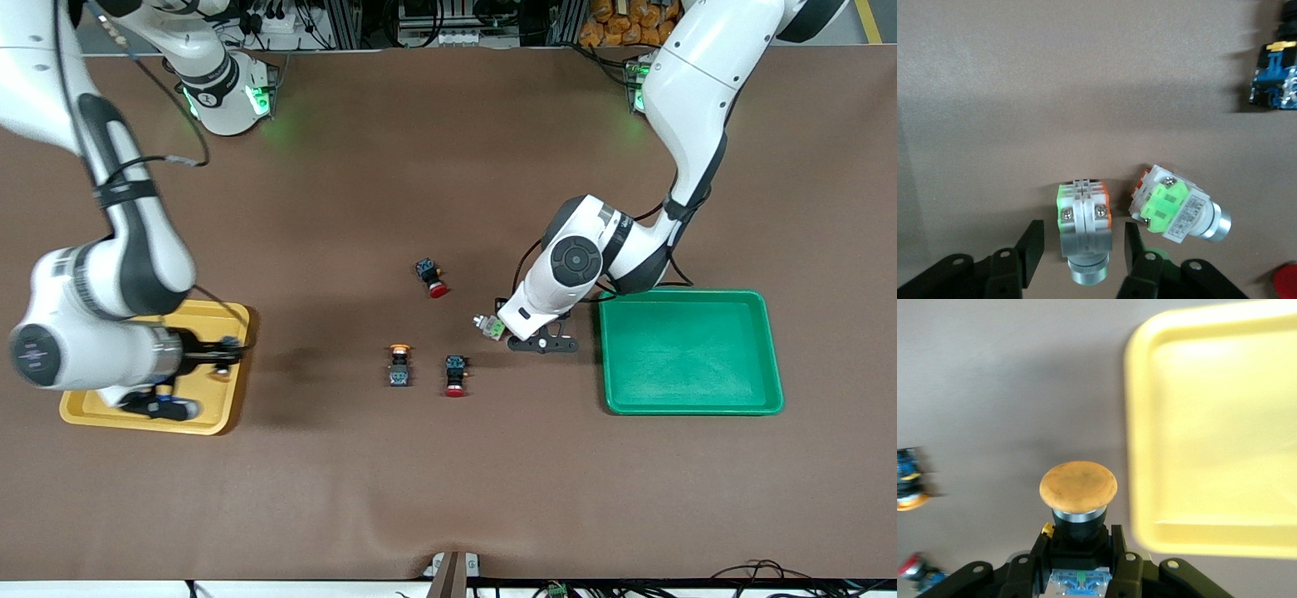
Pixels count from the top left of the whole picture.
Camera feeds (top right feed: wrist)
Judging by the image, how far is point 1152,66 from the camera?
15.2cm

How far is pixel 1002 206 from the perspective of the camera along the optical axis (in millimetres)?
166

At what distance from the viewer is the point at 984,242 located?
171mm

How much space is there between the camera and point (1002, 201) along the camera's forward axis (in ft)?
0.540

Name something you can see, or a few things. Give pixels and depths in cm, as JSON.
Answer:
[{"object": "pale grey-white button", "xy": [1085, 220], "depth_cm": 13.6}]

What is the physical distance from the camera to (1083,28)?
142mm

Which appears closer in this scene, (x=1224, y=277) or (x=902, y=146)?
(x=1224, y=277)

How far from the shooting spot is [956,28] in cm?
13.6

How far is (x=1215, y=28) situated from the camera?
0.149m

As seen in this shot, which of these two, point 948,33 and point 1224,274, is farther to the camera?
point 1224,274

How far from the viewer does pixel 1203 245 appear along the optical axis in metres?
0.189

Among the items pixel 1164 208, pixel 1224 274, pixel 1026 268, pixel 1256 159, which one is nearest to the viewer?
pixel 1026 268

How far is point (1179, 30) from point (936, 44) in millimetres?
144

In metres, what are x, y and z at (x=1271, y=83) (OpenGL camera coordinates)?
(0.105, 0.042, -0.145)

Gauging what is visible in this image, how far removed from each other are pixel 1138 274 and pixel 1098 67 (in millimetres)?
115

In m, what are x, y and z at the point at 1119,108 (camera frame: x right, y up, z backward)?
(0.013, 0.028, -0.156)

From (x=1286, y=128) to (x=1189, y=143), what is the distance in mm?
72
